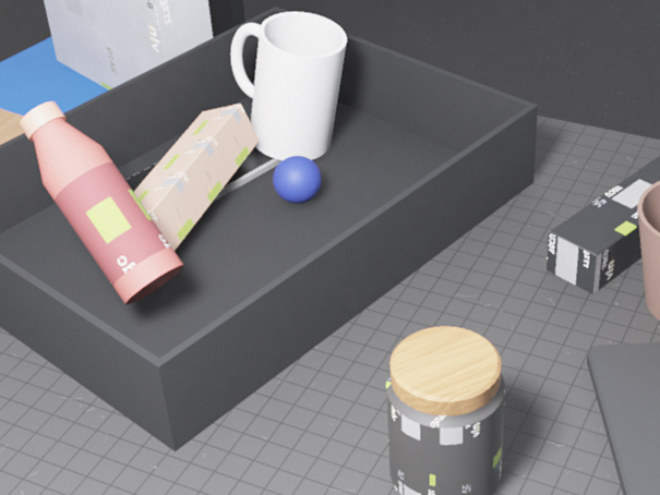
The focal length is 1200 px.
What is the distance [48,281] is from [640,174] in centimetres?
47.1

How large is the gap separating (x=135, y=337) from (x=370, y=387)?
0.18 meters

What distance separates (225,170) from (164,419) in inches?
10.87

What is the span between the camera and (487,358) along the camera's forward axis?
0.69m

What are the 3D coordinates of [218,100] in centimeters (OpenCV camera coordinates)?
(-10.3, -13.6, 111.9)

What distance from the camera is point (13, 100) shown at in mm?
1170

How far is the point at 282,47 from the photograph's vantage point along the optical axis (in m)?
1.04

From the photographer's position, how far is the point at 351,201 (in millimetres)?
997

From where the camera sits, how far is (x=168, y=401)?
760mm

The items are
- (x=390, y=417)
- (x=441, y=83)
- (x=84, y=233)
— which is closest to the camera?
(x=390, y=417)

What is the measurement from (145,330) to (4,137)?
0.766 ft

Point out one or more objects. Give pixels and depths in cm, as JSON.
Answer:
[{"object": "box", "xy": [613, 216], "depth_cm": 90.1}, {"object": "mug", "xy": [292, 82], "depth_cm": 98.7}, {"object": "jar", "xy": [445, 419], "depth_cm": 68.1}]

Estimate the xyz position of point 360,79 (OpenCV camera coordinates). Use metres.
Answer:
(0.028, -0.153, 1.091)

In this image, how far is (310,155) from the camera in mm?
1041

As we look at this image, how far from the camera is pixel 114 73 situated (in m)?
1.15

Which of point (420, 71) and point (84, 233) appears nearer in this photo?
point (84, 233)

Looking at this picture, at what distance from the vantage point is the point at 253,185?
40.32 inches
